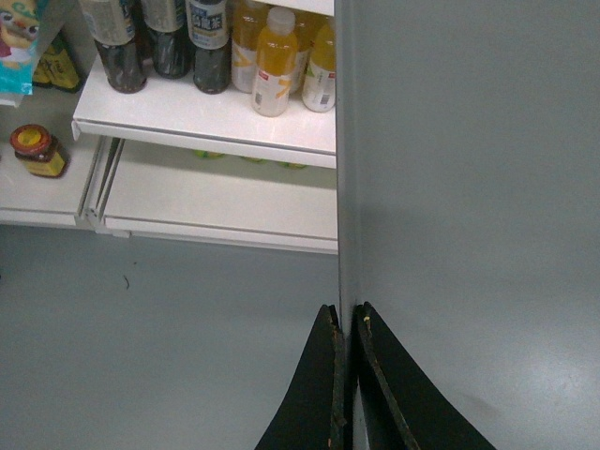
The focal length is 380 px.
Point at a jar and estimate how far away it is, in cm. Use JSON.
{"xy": [38, 149], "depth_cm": 74.0}
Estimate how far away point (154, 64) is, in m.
0.670
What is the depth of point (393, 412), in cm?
6.7
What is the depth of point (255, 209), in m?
0.944
